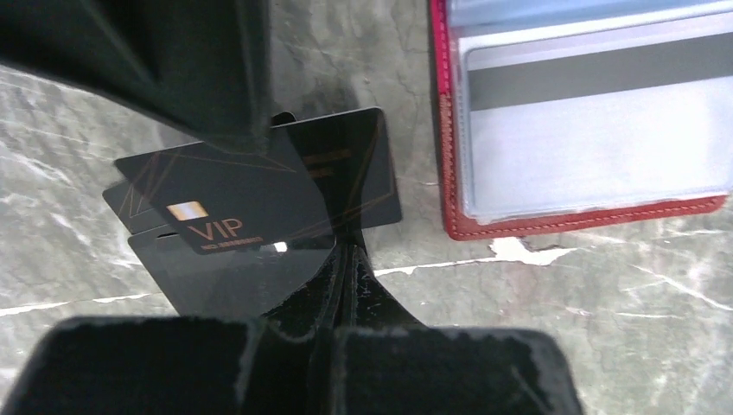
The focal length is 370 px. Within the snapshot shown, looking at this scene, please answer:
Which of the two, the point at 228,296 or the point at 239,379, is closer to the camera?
the point at 239,379

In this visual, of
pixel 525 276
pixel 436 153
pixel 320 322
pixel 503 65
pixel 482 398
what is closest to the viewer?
pixel 482 398

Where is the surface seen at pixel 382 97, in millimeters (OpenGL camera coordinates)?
(6, 40, -131)

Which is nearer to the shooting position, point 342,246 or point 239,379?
point 239,379

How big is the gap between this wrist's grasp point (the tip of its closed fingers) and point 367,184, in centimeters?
3.0

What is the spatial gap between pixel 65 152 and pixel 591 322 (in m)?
0.23

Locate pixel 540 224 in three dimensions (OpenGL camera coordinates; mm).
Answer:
(68, -6, -143)

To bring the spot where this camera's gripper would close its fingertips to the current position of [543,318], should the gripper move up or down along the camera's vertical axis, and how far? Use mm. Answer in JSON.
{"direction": "down", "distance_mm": 32}

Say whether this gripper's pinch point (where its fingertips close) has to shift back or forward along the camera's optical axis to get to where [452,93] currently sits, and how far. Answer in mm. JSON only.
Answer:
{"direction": "back", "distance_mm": 26}

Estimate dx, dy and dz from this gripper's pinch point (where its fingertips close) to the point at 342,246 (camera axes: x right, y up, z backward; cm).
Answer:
(-0.2, 0.4, 1.0)

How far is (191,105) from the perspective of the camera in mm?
82

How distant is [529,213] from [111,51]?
128 mm

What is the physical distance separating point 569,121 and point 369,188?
0.07m

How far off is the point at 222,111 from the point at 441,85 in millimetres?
73

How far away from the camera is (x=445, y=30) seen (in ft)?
0.39

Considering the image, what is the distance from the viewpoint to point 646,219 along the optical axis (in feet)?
0.48

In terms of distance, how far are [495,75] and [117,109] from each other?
0.13 meters

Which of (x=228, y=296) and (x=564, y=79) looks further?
(x=228, y=296)

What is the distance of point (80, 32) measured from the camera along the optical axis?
0.06 meters

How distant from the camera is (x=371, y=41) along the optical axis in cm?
12.4

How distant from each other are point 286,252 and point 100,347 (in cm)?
12.4

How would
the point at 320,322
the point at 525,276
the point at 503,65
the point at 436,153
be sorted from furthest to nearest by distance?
the point at 525,276 > the point at 436,153 > the point at 503,65 > the point at 320,322

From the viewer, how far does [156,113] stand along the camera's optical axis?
8.4cm

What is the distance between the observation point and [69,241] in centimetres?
16.0

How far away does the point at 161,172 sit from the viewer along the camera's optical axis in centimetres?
13.8

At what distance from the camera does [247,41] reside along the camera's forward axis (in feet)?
0.21

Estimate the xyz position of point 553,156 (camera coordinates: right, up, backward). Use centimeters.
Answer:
(6.4, 1.8, -12.7)
